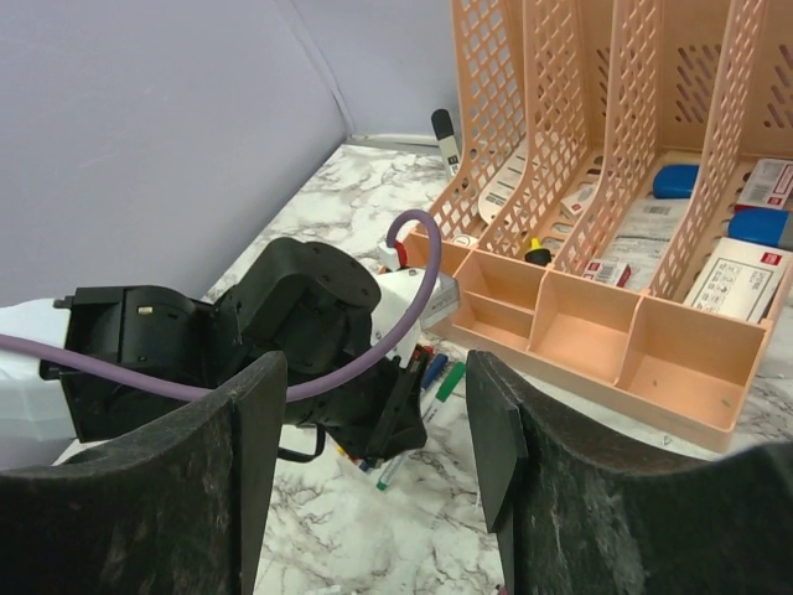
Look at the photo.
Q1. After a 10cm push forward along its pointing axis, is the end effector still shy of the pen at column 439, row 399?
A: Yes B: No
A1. A: Yes

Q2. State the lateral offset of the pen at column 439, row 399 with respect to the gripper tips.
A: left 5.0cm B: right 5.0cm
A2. B: right 5.0cm

